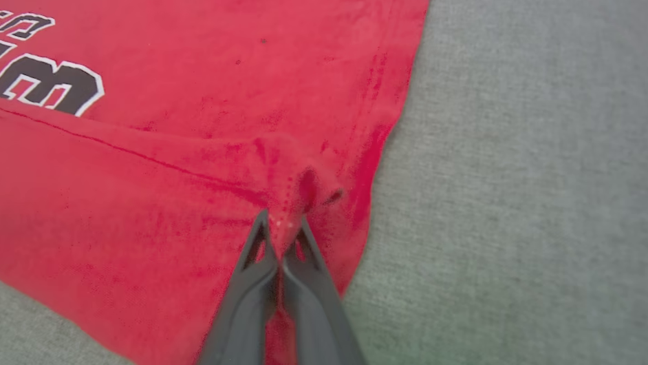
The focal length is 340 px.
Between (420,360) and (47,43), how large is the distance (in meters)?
0.254

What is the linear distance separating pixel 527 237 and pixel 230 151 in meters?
0.111

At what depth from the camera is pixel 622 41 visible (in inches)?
6.78

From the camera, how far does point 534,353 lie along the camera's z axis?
107 mm

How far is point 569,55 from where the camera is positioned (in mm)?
167

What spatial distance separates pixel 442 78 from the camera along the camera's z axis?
15.9cm

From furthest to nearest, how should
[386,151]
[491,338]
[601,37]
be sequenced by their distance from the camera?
[601,37] → [386,151] → [491,338]

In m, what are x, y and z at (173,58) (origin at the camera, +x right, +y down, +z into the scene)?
(-0.079, -0.065, 0.169)

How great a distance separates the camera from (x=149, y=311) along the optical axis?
0.111 metres

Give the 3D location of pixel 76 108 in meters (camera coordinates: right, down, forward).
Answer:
(-0.124, -0.038, 0.153)

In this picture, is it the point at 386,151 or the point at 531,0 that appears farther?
the point at 531,0

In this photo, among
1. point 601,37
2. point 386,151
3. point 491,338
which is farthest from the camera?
point 601,37

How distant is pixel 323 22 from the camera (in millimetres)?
180

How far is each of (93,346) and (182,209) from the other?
0.059 metres

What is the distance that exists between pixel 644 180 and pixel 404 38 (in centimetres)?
11.0

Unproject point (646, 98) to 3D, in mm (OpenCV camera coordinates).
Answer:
(134, -35, 154)

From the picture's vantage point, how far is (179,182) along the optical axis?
12.8cm

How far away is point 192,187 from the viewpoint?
12.7cm

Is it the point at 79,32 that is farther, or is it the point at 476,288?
the point at 79,32

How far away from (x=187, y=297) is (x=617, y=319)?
140 millimetres

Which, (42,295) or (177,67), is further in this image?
(177,67)

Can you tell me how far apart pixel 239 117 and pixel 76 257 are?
89 mm

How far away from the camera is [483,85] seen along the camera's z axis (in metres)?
0.158
